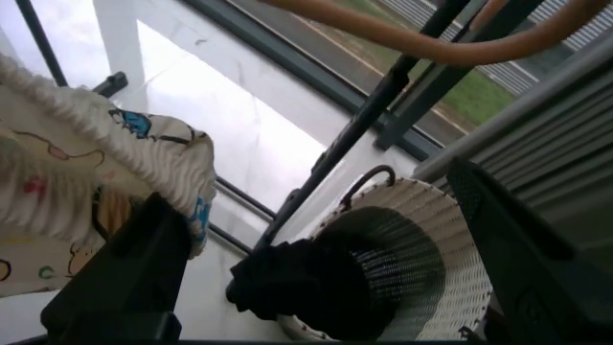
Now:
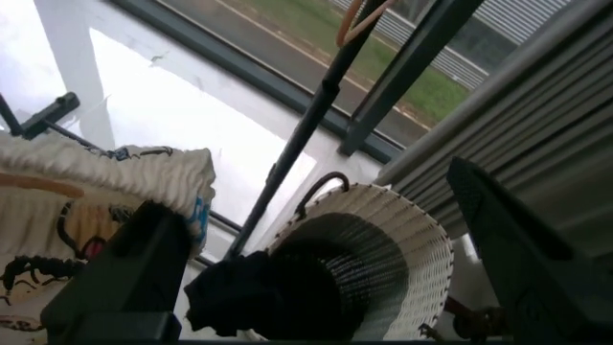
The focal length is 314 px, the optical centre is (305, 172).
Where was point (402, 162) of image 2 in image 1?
[440, 161]
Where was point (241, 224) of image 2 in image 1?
[276, 212]
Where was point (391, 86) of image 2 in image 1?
[437, 81]
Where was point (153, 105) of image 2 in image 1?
[195, 88]
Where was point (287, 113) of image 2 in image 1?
[324, 102]
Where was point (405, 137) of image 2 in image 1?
[444, 137]
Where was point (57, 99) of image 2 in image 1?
[108, 77]
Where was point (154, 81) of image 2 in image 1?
[197, 65]
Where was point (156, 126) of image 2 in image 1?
[197, 108]
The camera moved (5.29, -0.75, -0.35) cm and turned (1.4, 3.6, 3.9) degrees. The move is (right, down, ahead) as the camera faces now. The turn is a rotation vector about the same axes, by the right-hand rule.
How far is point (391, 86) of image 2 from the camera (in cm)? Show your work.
In image 1: (437, 81)
Lens distortion: small
Corrected for the turn = (437, 81) rotated by (-1.4, -3.6, -3.9) degrees = (408, 83)
Parallax in x = 408 - 391 = 17 px
Pixels from centre = 408 - 305 = 103 px
Depth = (focal length · move right - pixels from centre · move ahead) / parallax = (314 · 5.29 - 103 · (-0.35)) / 17 = (1661.06 - (-36.05)) / 17 = 1697.11 / 17 = 99.8 cm
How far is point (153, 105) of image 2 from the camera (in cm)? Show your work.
In image 1: (195, 88)
Lens distortion: small
Corrected for the turn = (195, 88) rotated by (-1.4, -3.6, -3.9) degrees = (168, 103)
Parallax in x = 168 - 153 = 15 px
Pixels from centre = 168 - 305 = -137 px
Depth = (focal length · move right - pixels from centre · move ahead) / parallax = (314 · 5.29 - (-137) · (-0.35)) / 15 = (1661.06 - 47.95) / 15 = 1613.11 / 15 = 107.5 cm
